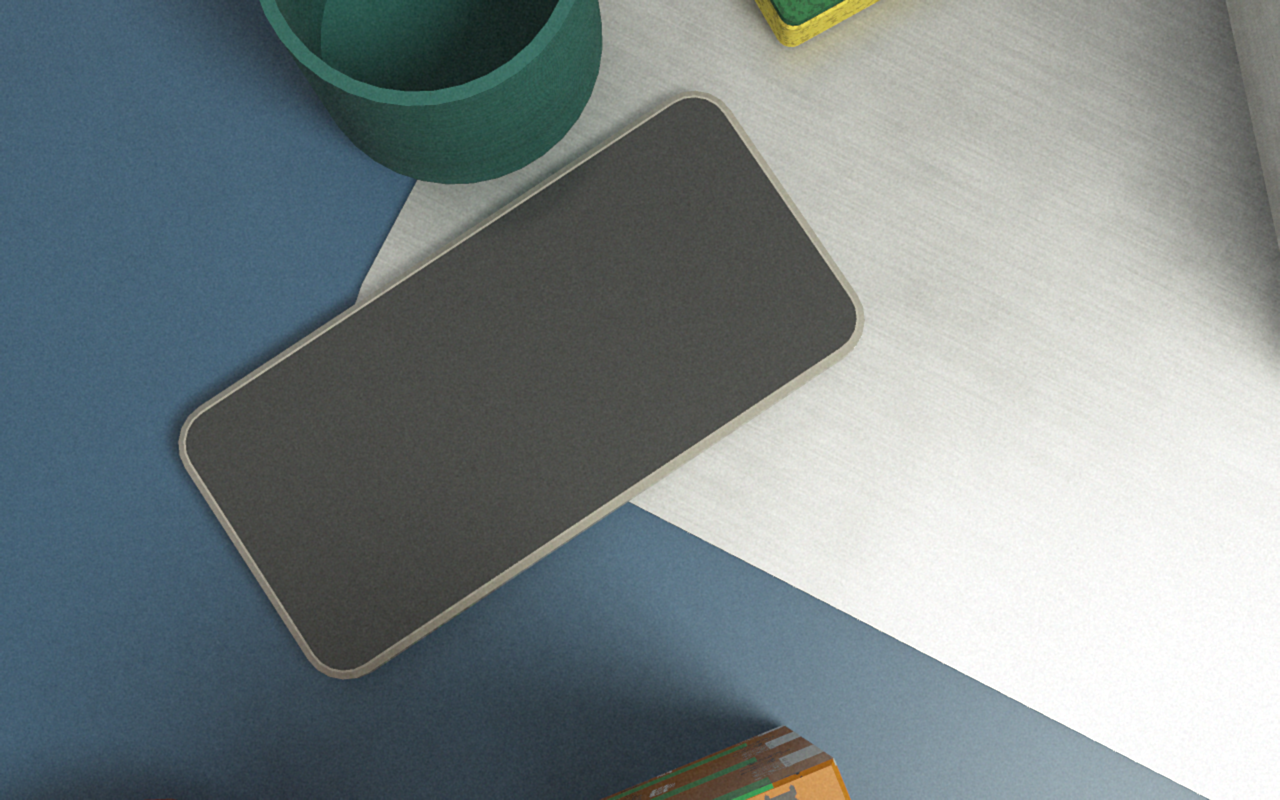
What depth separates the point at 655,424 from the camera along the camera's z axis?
539 millimetres

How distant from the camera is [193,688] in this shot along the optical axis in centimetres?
54.6

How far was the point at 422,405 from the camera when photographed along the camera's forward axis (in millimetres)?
541

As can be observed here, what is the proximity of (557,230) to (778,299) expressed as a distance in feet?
0.179

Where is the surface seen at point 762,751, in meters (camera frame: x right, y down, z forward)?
(0.024, 0.069, 0.453)

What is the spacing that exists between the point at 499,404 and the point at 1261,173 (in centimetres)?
18.9

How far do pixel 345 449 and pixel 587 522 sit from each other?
59 mm

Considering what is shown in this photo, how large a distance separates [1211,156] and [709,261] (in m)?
0.123

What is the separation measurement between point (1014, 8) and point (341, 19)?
0.531 ft

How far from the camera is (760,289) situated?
54.2 centimetres

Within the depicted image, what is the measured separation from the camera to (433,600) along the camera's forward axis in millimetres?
536

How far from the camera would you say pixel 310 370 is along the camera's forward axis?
0.543 meters

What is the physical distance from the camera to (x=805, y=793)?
0.342m

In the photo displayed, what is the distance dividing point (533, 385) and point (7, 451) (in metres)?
0.128

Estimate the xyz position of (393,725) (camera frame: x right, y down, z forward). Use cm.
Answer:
(-5.8, 7.6, 54.4)

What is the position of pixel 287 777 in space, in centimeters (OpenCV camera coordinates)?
(-8.3, 8.9, 54.3)

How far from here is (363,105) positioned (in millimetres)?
486

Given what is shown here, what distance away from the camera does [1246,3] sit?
0.539 meters
